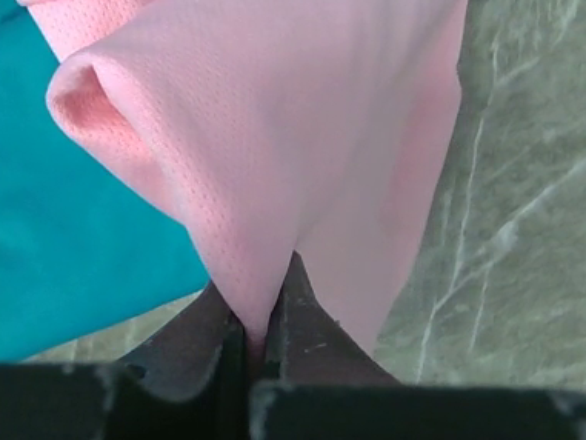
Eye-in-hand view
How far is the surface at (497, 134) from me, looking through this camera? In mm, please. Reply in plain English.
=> Close to 369 millimeters.
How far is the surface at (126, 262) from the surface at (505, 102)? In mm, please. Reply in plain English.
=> Somewhere around 241 millimeters.
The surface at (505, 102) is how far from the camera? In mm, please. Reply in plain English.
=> About 364 millimeters from the camera.
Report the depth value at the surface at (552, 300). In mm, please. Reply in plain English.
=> It's roughly 387 millimeters from the lens.
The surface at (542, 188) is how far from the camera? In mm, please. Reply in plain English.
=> 373 millimeters.
